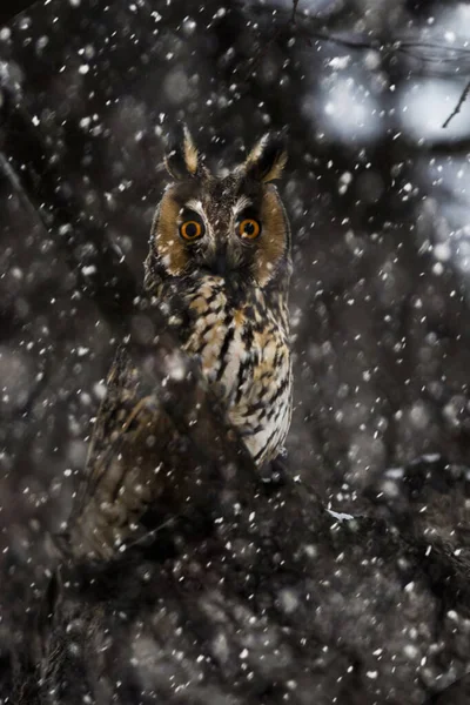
A straight line from the owl located at (209, 324) to the surface at (438, 418) would be 1.4 ft long.
From the camera's viewpoint, the closer of the surface at (193, 282) and the surface at (13, 432) is the surface at (193, 282).
The owl located at (209, 324) lies at roughly 3.0 ft from the camera.
In the real scene, the surface at (301, 317) and the surface at (13, 432) are separated by 1.0 ft, point to point.
The estimated depth of the surface at (438, 418) from the camera is 4.2 ft.
From the lens, the surface at (301, 317) is about 4.2 ft away.
